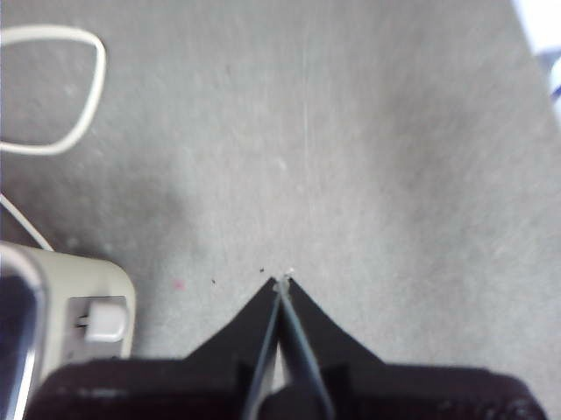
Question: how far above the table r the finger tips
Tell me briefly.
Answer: The drop is 0.292 m.

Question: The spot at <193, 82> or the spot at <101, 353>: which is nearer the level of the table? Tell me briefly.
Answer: The spot at <193, 82> is lower.

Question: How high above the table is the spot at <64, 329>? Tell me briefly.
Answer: It's 0.152 m up.

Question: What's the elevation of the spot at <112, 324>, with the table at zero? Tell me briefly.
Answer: Its height is 0.127 m.

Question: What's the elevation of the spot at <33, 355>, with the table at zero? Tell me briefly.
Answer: It's 0.176 m up.

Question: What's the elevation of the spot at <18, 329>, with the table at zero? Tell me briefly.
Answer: It's 0.178 m up.

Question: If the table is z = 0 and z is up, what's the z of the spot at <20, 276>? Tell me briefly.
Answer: It's 0.178 m up.

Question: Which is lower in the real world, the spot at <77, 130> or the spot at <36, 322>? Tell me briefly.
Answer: The spot at <77, 130> is lower.

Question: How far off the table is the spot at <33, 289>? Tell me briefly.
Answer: Its height is 0.177 m.

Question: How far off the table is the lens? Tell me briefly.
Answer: It's 0.428 m up.

